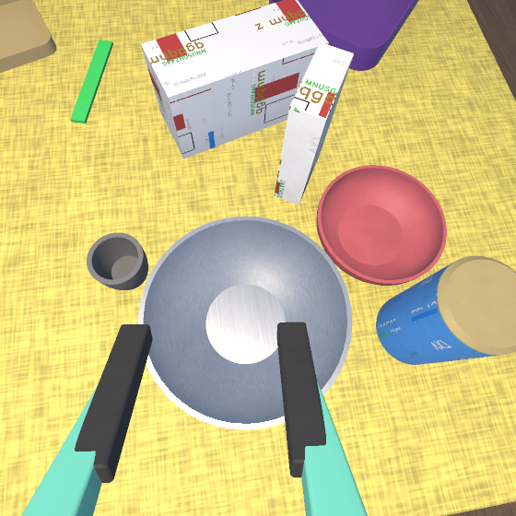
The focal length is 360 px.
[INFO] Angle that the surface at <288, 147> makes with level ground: 90 degrees
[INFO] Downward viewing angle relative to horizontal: 70 degrees
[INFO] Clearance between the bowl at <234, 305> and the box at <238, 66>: 0.108 meters
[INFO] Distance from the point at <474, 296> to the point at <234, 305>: 0.199 meters
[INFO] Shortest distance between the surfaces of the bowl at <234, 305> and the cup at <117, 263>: 0.017 meters
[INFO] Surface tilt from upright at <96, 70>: 89 degrees
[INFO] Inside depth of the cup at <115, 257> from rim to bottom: 0.037 meters
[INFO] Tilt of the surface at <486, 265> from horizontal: 1 degree
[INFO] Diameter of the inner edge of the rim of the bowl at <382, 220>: 0.119 meters
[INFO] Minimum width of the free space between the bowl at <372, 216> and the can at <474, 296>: 0.007 meters
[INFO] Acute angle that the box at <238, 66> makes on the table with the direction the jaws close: 25 degrees
